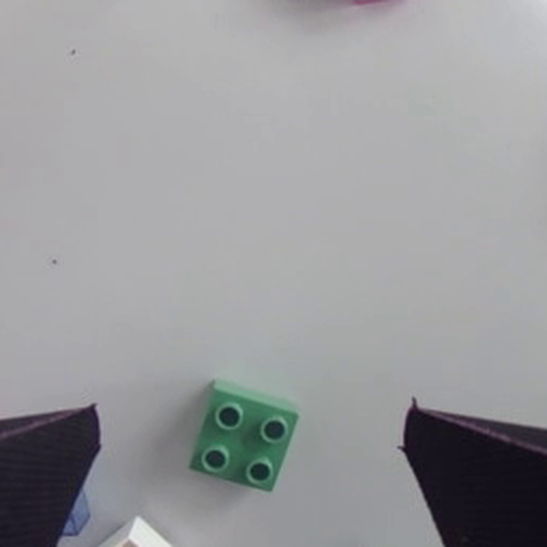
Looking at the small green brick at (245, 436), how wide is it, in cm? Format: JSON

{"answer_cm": 3.0}

